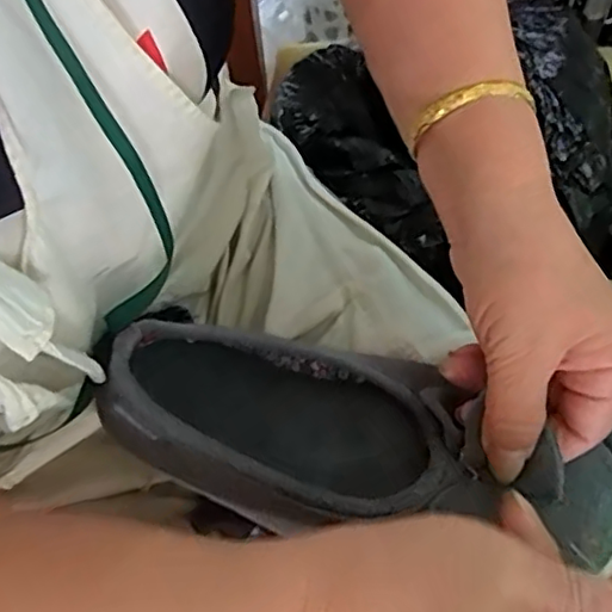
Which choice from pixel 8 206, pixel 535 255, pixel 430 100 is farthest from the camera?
pixel 430 100

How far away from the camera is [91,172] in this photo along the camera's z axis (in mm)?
245

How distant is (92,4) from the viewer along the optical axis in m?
0.208

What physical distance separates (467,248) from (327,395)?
0.105 m

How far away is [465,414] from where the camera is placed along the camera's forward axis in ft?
1.012

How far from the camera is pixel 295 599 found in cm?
23.3

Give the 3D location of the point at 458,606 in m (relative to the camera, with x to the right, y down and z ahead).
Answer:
(0.049, 0.094, 0.225)

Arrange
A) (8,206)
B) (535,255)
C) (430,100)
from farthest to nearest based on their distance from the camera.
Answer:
(430,100), (535,255), (8,206)

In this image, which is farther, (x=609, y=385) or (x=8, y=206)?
(x=609, y=385)

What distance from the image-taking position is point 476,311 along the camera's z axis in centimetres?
28.4

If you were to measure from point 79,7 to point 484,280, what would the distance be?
17.5cm

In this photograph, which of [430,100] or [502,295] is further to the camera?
[430,100]

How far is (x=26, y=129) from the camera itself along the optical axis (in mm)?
220

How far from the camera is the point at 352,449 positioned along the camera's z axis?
0.331 m

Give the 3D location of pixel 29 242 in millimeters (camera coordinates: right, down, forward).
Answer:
(-96, -23, 250)

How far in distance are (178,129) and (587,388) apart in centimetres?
19.3

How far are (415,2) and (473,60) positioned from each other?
39 mm

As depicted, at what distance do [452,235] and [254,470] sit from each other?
132 millimetres

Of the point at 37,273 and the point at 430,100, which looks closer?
the point at 37,273

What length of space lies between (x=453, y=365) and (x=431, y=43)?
144mm

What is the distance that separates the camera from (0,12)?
0.626 feet

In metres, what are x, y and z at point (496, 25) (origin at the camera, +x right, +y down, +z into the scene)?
(0.085, -0.125, 0.298)

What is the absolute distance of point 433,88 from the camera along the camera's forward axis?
299 mm
